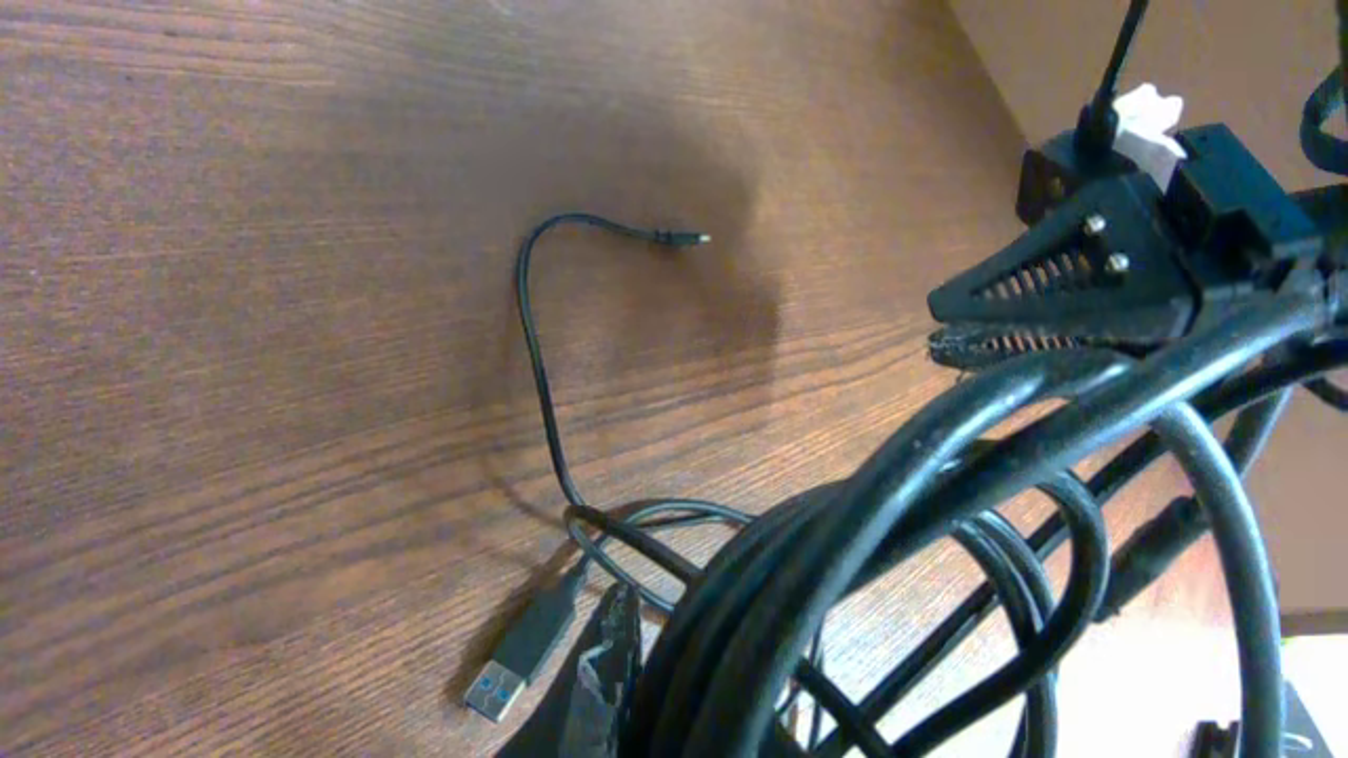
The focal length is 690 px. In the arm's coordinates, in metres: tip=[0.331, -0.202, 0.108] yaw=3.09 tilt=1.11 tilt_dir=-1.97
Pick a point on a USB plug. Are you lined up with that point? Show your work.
USB plug: at (506, 679)
Where the gripper would land if lowered vertically: (409, 697)
Gap right in the picture ≈ 0.025 m
Gap up in the picture ≈ 0.006 m
Picture right, in the arm's axes = (cos(yaw), sin(yaw)) = (cos(3.09), sin(3.09)) = (-0.999, 0.052)
Picture up, in the arm's axes = (-sin(yaw), cos(yaw)) = (-0.052, -0.999)
Move = gap right * picture right + gap up * picture up = 0.025 * (-0.999, 0.052) + 0.006 * (-0.052, -0.999) = (-0.025, -0.005) m
Target = tip + move = (0.331, -0.202) + (-0.025, -0.005) = (0.306, -0.207) m
Distance to move = sqrt((-0.025)^2 + (-0.005)^2) = 0.025 m
Lined up (within 0.02 m)? 0.025 >= 0.02, so no
